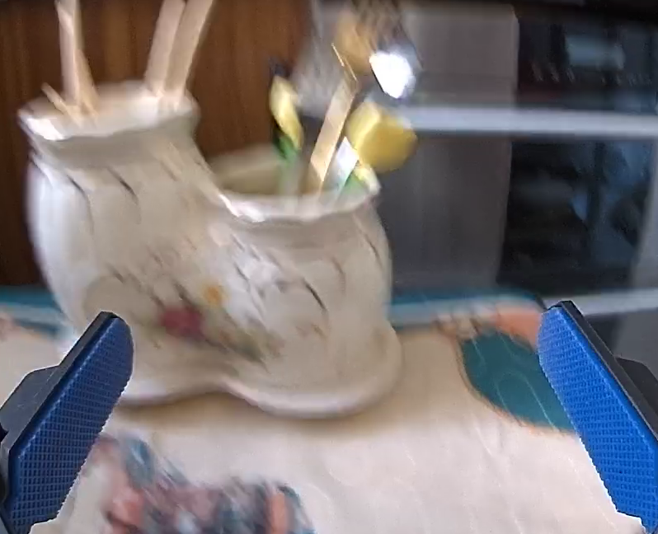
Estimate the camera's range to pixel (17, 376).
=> approx. 0.259 meters
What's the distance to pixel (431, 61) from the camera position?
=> approx. 0.455 meters
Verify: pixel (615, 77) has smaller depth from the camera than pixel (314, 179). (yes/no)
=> no
